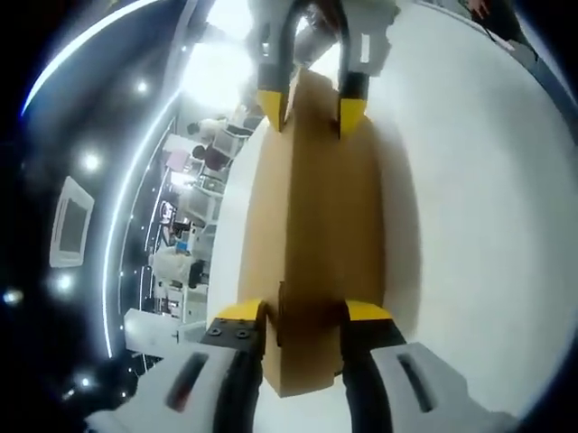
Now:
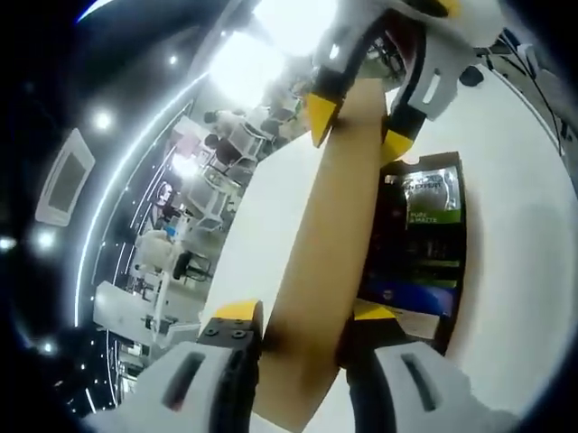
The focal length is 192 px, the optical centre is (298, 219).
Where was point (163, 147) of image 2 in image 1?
[158, 168]
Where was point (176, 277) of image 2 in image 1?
[192, 286]
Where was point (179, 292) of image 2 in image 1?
[201, 301]
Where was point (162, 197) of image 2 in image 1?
[164, 215]
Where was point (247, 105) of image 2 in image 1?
[226, 109]
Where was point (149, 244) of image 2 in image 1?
[161, 262]
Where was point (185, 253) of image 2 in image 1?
[197, 263]
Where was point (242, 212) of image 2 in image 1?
[224, 212]
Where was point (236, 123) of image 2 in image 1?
[217, 128]
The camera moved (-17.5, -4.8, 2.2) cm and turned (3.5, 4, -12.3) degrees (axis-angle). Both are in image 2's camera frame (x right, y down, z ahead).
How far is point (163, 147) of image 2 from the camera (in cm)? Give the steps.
Same point in image 1: (158, 168)
Lens distortion: too large to triangulate
Depth by eye ~ 355.5 cm
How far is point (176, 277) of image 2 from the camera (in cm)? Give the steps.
Same point in image 1: (192, 286)
Lens distortion: too large to triangulate
Depth by eye ~ 187.5 cm
